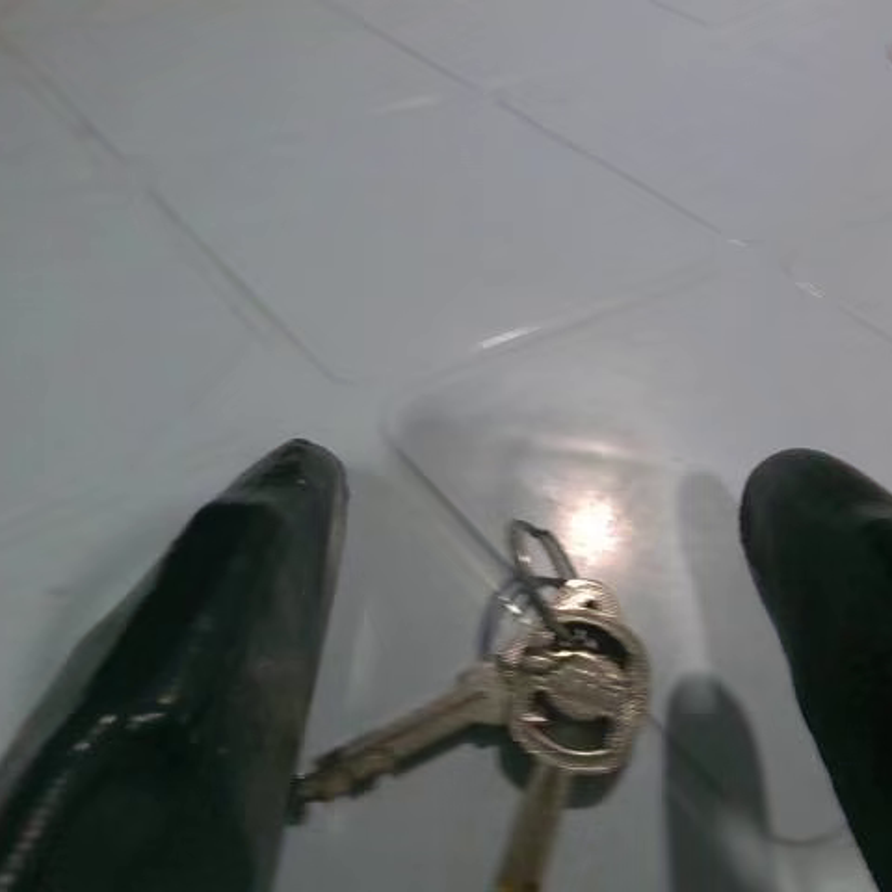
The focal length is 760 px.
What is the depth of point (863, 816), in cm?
7.7
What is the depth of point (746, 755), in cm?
10.1
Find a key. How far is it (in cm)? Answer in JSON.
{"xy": [348, 770], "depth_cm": 9.8}
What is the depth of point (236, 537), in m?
0.071
